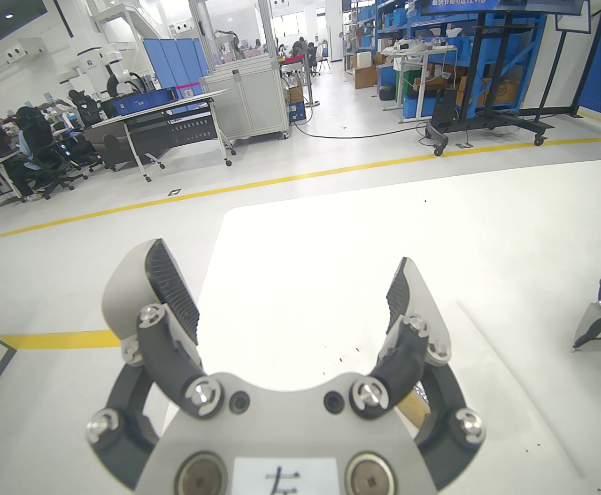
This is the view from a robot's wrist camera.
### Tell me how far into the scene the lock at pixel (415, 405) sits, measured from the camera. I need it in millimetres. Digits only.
197

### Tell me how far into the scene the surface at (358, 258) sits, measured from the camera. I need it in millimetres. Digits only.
360

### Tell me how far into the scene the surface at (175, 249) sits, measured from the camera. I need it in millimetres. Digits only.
1564

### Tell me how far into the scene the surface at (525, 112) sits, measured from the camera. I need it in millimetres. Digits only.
2059

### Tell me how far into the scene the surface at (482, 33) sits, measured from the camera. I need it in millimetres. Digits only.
1544

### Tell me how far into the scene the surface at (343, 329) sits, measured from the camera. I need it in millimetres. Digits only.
287

